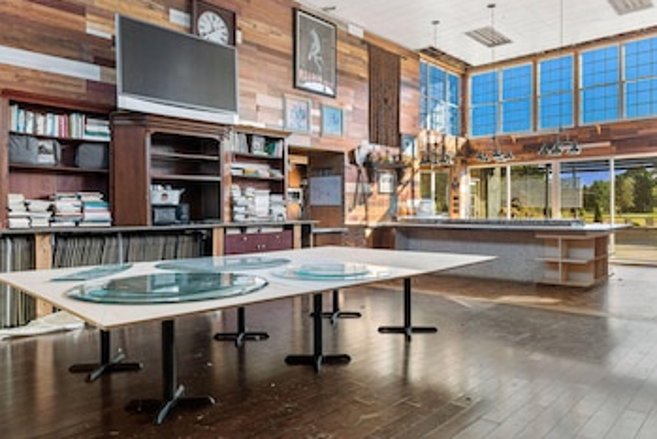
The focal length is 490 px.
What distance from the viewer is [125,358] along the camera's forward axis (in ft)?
11.8

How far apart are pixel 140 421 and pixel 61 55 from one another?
4330mm

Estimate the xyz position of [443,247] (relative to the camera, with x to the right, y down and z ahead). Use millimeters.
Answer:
(1961, 465, 8036)

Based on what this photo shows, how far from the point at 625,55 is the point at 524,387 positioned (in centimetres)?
940

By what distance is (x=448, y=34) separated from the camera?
9354 millimetres

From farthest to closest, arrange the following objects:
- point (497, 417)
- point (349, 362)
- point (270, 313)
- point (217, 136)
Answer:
point (217, 136)
point (270, 313)
point (349, 362)
point (497, 417)

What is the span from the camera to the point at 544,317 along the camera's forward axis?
4.63 m

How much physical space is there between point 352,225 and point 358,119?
6.48 feet

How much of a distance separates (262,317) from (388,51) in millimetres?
6691

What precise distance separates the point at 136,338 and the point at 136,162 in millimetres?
2032

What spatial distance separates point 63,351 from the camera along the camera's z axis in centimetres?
388

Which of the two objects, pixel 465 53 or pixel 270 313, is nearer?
pixel 270 313

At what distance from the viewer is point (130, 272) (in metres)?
2.98

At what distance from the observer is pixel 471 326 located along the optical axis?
432cm

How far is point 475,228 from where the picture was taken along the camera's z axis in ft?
25.0

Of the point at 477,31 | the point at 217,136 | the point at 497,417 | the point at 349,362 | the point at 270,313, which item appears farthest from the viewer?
the point at 477,31

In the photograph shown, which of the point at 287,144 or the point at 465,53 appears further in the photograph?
the point at 465,53

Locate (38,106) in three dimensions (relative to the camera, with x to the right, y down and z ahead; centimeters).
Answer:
(-291, -115, 511)

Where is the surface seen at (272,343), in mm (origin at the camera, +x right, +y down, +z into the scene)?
(-433, 993, 3961)

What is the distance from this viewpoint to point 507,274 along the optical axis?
711cm

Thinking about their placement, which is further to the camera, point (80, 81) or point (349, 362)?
point (80, 81)

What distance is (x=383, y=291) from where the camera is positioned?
6.39 meters

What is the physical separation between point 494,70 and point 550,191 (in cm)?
323
